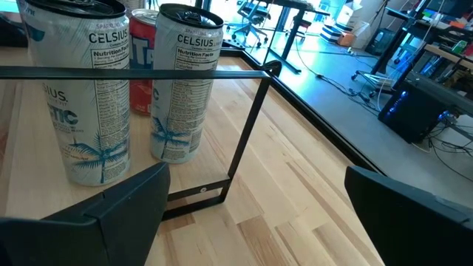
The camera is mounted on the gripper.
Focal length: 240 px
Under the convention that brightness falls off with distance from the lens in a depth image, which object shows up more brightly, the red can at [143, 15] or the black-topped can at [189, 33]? the black-topped can
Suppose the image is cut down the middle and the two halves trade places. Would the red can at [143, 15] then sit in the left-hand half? no
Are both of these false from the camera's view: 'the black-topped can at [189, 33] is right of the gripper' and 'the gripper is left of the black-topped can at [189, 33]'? yes
